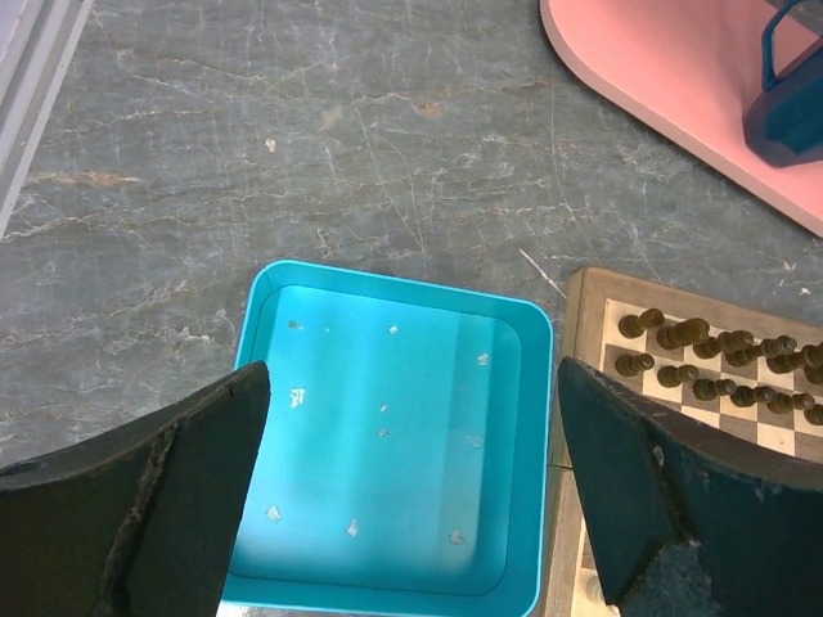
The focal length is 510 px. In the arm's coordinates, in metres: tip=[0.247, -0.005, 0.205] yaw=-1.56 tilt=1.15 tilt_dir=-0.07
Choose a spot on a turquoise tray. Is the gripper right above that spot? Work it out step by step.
Turquoise tray: pixel (395, 501)
Going straight down, the gripper lands at: (366, 418)
Offset right in the image ≈ 0.019 m
Offset up in the image ≈ -0.052 m
Image right, in the arm's axes = (cos(yaw), sin(yaw)) = (cos(-1.56), sin(-1.56)) = (0.011, -1.000)
Image up, in the arm's axes = (-sin(yaw), cos(yaw)) = (1.000, 0.011)
Move = offset right × image right + offset up × image up = 0.019 × (0.011, -1.000) + (-0.052) × (1.000, 0.011) = (-0.052, -0.020) m
New position = tip + move = (0.247, -0.005) + (-0.052, -0.020) = (0.195, -0.025) m
Length of the move = √((-0.052)² + (-0.020)²) = 0.056 m
Lined up (within 0.02 m)? 0.056 ≥ 0.02, so no
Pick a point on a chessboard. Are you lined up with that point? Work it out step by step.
Chessboard: pixel (605, 296)
Going straight down, the gripper lands at: (366, 418)
Offset right in the image ≈ 0.166 m
Offset up in the image ≈ 0.084 m
Image right, in the arm's axes = (cos(yaw), sin(yaw)) = (cos(-1.56), sin(-1.56)) = (0.011, -1.000)
Image up, in the arm's axes = (-sin(yaw), cos(yaw)) = (1.000, 0.011)
Move = offset right × image right + offset up × image up = 0.166 × (0.011, -1.000) + 0.084 × (1.000, 0.011) = (0.086, -0.165) m
New position = tip + move = (0.247, -0.005) + (0.086, -0.165) = (0.333, -0.170) m
Length of the move = √(0.086² + (-0.165)²) = 0.186 m
Lined up (within 0.02 m)? 0.186 ≥ 0.02, so no
